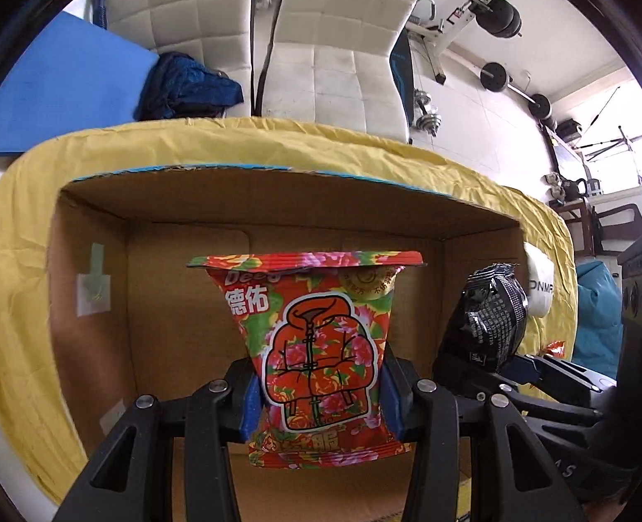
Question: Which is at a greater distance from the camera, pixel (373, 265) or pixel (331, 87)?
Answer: pixel (331, 87)

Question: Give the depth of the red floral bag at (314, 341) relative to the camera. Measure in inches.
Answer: 3.4 inches

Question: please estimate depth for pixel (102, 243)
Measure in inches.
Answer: 5.4 inches

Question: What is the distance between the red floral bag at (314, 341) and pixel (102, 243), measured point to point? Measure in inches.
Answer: 6.8 inches

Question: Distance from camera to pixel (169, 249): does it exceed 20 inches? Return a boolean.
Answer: false

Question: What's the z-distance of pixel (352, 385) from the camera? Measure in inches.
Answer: 3.5 inches

